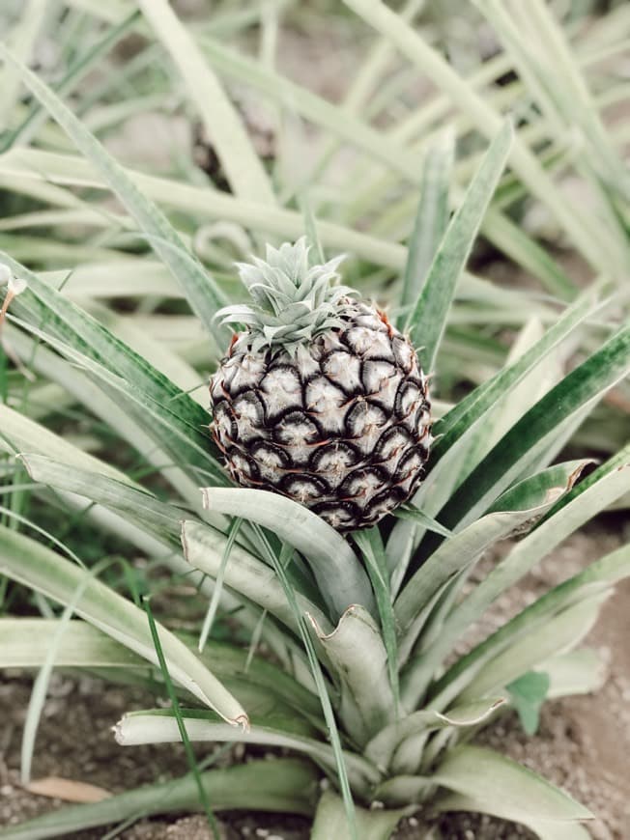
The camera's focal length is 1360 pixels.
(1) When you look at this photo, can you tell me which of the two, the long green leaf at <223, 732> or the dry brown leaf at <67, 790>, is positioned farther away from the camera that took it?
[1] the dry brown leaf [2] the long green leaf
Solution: 1
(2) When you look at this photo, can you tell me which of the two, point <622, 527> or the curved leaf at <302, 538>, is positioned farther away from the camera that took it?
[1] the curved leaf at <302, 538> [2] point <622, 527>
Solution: 2
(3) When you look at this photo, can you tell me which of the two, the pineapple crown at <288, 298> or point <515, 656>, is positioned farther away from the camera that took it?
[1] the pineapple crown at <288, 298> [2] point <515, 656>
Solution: 2
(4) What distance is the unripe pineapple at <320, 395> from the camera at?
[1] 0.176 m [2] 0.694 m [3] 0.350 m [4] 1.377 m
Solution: 2
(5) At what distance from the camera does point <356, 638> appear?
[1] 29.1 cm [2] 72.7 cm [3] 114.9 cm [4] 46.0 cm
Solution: 2
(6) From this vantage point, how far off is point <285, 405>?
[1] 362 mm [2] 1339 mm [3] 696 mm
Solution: 3
